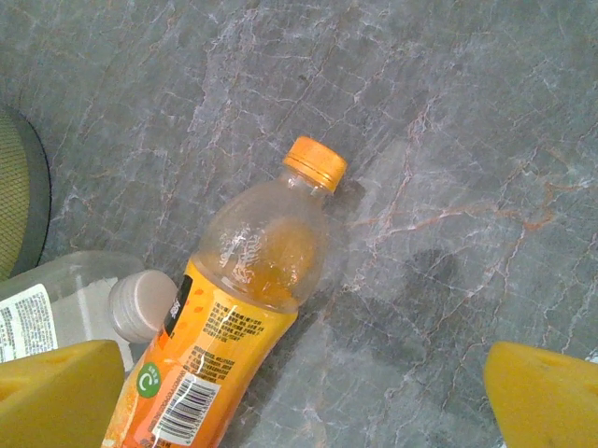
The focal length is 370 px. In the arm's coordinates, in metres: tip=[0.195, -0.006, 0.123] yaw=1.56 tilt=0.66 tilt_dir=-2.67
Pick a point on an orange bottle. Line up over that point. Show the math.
Orange bottle: at (254, 270)
Spot straight below the gripper: (375, 308)
Offset right in the picture ~ -0.044 m
Offset up in the picture ~ 0.022 m
Picture right, in the arm's axes = (cos(yaw), sin(yaw)) = (cos(1.56), sin(1.56)) = (0.011, 1.000)
Picture up, in the arm's axes = (-sin(yaw), cos(yaw)) = (-1.000, 0.011)
Move = offset right * picture right + offset up * picture up = -0.044 * (0.011, 1.000) + 0.022 * (-1.000, 0.011) = (-0.022, -0.044) m
Goal = tip + move = (0.195, -0.006) + (-0.022, -0.044) = (0.173, -0.050) m
Length of the move = sqrt((-0.022)**2 + (-0.044)**2) = 0.049 m
Already lined up (within 0.02 m)? 0.049 >= 0.02, so no
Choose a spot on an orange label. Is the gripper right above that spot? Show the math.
Orange label: at (183, 391)
Spot straight below the gripper: (375, 308)
Offset right in the picture ~ -0.080 m
Offset up in the picture ~ -0.035 m
Picture right, in the arm's axes = (cos(yaw), sin(yaw)) = (cos(1.56), sin(1.56)) = (0.011, 1.000)
Picture up, in the arm's axes = (-sin(yaw), cos(yaw)) = (-1.000, 0.011)
Move = offset right * picture right + offset up * picture up = -0.080 * (0.011, 1.000) + (-0.035) * (-1.000, 0.011) = (0.034, -0.080) m
Goal = tip + move = (0.195, -0.006) + (0.034, -0.080) = (0.229, -0.086) m
Length of the move = sqrt(0.034**2 + (-0.080)**2) = 0.087 m
Lined up (within 0.02 m)? 0.087 >= 0.02, so no
